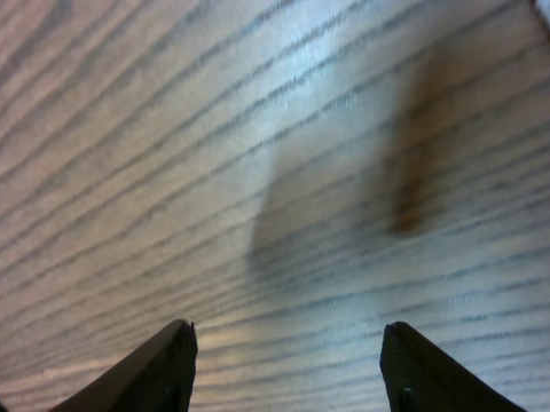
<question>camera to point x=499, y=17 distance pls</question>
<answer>Depth: 86 mm.</answer>
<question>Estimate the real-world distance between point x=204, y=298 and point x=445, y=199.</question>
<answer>My estimate is 92 mm.</answer>
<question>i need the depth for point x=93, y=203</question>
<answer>Roughly 139 mm from the viewpoint.</answer>
